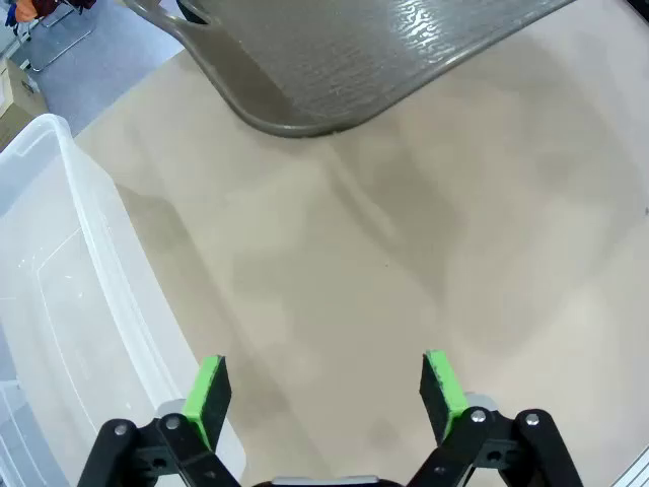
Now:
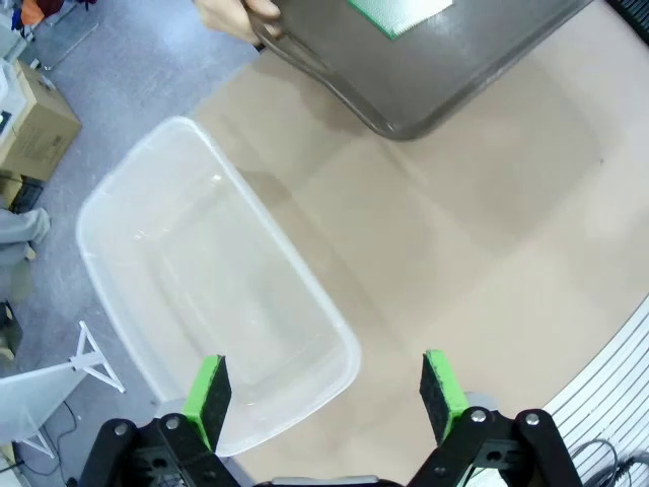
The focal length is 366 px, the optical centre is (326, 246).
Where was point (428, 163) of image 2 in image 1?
[396, 204]
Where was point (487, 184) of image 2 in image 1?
[485, 241]
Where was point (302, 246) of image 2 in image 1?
[198, 312]
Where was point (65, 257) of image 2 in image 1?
hidden
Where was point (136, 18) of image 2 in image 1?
[127, 28]
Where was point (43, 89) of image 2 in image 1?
[24, 90]
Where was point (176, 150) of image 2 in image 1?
[49, 161]
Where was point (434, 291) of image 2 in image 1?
[387, 402]
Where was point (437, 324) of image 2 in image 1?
[387, 448]
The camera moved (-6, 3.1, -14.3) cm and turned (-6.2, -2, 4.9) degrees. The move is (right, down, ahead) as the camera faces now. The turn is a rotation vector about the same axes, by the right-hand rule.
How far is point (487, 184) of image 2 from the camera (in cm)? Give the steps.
In image 1: (485, 241)
Lens distortion: too large to triangulate
Estimated depth: about 39.7 cm
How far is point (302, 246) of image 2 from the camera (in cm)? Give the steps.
In image 1: (198, 312)
Lens distortion: too large to triangulate
Estimated depth: about 42.6 cm
